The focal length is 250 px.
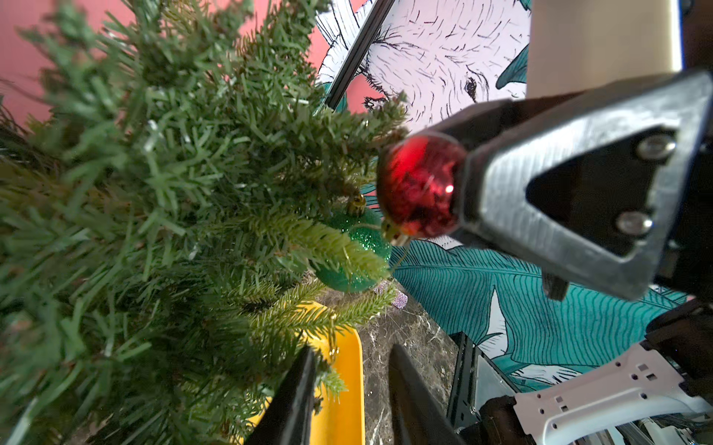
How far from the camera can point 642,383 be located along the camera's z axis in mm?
293

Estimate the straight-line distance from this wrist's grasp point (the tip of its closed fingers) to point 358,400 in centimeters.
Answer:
32.2

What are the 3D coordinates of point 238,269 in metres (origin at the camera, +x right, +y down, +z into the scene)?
(-0.066, 0.030, 0.149)

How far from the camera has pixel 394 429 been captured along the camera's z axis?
8.7 centimetres

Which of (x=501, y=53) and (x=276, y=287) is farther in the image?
(x=501, y=53)

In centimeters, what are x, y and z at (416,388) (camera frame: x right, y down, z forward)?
(1.9, 4.6, 7.1)

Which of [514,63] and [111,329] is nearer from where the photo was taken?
[111,329]

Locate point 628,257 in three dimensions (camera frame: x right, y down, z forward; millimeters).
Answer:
(77, 11, 69)

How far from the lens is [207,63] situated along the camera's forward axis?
0.073 m

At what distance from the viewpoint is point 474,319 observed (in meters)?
0.707

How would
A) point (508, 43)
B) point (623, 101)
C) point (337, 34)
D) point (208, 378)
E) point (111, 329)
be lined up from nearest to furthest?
point (623, 101), point (111, 329), point (208, 378), point (508, 43), point (337, 34)

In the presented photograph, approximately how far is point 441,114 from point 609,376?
559 mm

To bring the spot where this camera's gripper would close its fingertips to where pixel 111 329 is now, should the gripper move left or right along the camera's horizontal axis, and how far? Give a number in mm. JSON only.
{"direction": "left", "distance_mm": 85}

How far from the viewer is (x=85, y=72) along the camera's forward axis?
47mm

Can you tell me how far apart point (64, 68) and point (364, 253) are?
0.087 meters

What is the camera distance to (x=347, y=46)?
0.691 metres

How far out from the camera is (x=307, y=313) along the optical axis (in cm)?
19.8

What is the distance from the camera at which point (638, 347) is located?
0.310 metres

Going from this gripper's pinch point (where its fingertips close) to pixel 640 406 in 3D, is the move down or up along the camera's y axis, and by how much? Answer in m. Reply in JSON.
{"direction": "down", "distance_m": 0.159}

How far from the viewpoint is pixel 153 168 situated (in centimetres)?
6.4

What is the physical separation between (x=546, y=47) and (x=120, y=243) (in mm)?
183

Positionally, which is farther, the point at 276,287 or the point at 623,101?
the point at 276,287

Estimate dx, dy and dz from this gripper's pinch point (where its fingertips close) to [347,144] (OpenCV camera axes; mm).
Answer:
(-1, -77, 2)

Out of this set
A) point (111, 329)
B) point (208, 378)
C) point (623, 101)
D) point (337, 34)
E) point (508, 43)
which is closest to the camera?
point (623, 101)

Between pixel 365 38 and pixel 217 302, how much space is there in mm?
753

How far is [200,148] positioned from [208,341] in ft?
0.352

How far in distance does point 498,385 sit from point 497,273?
0.888 ft
